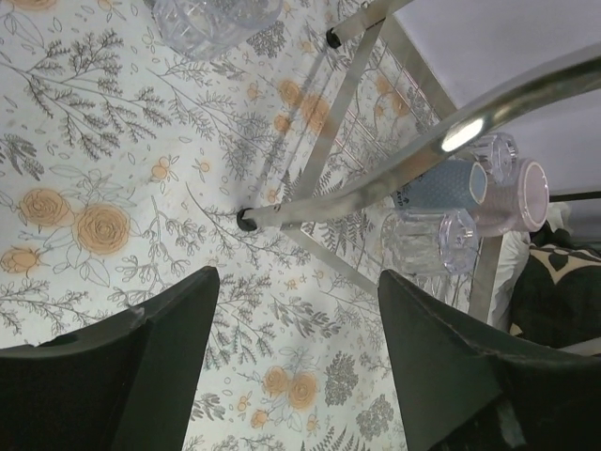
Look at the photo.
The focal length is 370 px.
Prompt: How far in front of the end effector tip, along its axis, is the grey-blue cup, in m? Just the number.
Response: 0.201

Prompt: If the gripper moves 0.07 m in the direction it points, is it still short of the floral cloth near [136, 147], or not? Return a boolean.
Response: true

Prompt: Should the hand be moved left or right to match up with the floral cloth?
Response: left

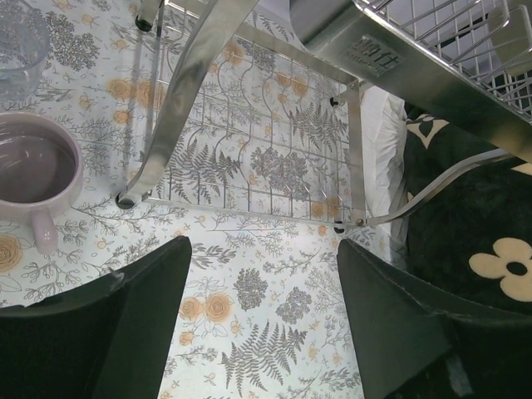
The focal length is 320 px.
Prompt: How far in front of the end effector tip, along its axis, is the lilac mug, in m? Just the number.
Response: 0.186

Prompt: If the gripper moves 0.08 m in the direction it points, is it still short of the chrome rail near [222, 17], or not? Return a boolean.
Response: true

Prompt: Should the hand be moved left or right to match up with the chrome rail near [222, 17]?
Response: left

